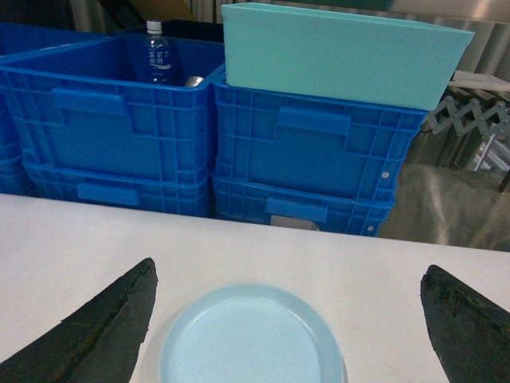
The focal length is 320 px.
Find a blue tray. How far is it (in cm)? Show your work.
Location: (251, 339)
Edge pixels: (166, 333), (332, 333)
Size in pixels = 332 − 166 = 166 px
Physical size ≈ 18.4 cm
Distance = focal length × physical size / size in pixels = 320 × 18.4 / 166 = 35.5 cm
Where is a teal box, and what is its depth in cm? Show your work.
Location: (335, 52)
Edge pixels: (223, 41), (454, 70)
Size in pixels = √((454 − 223)² + (70 − 41)²) = 233 px
Physical size ≈ 30.4 cm
Distance = focal length × physical size / size in pixels = 320 × 30.4 / 233 = 41.8 cm
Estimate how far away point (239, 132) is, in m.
0.50
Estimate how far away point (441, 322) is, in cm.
9.0
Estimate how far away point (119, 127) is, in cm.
47.4
